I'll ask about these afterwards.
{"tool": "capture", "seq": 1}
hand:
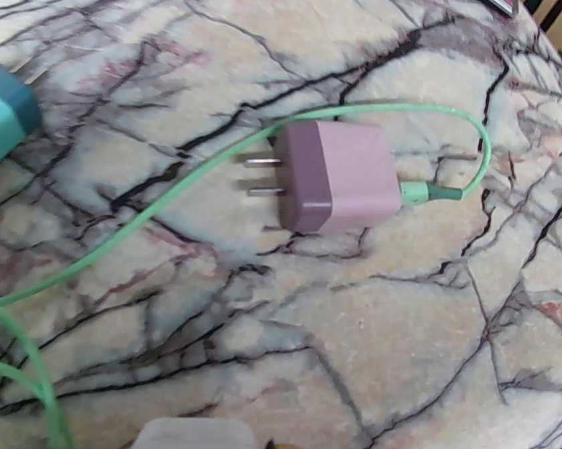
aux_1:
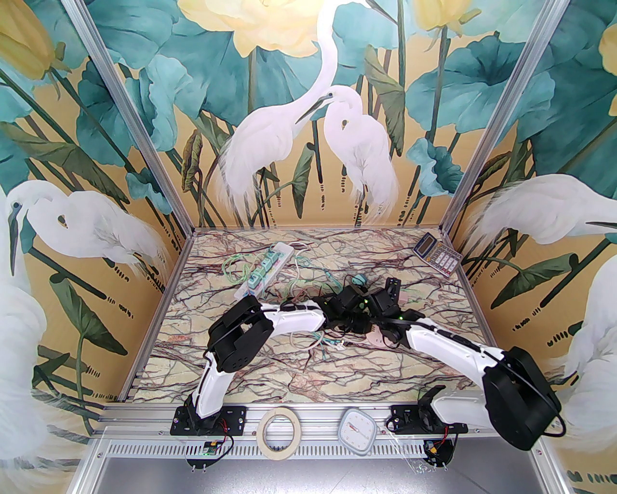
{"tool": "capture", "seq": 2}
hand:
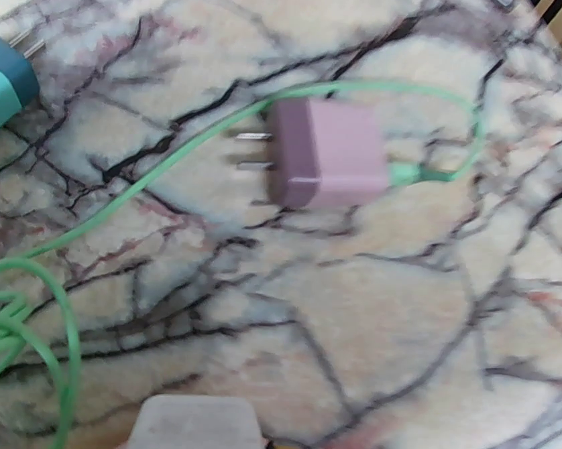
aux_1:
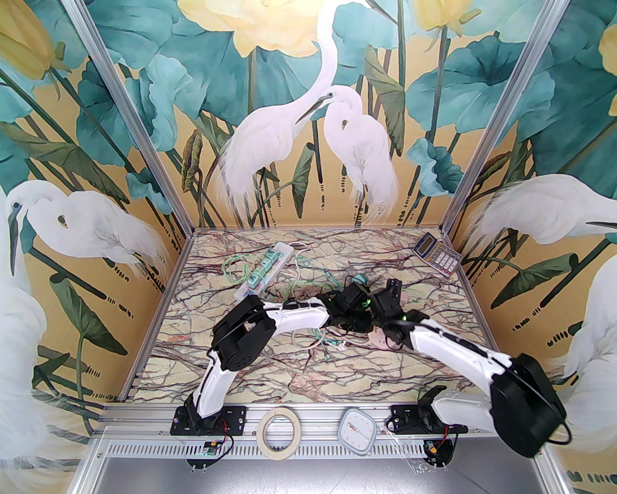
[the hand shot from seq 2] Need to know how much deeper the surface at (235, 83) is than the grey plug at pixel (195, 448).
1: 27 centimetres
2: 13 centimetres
2
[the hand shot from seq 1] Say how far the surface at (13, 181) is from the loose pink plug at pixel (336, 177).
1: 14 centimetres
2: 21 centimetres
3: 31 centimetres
1
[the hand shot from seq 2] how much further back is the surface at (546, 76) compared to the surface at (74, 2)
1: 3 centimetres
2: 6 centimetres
2
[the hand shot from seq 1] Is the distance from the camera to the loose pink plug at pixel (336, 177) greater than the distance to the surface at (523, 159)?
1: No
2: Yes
1
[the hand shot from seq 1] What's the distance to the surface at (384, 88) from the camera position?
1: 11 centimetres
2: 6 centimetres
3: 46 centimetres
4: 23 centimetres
4
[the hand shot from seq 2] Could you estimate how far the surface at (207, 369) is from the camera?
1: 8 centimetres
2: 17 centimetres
2
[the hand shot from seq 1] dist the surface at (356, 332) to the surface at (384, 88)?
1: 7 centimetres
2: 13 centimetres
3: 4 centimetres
2
